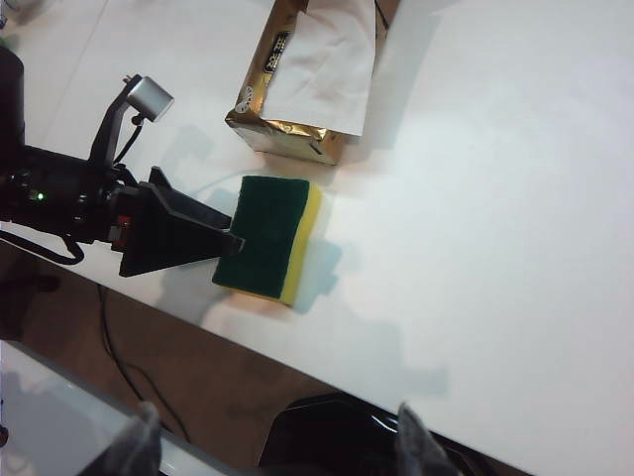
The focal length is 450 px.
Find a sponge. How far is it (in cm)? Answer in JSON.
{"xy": [266, 238], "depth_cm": 38.1}
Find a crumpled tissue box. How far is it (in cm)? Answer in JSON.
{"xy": [306, 84], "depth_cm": 37.1}
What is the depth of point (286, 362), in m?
0.372
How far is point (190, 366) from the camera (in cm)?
140.1
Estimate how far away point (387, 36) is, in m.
0.421
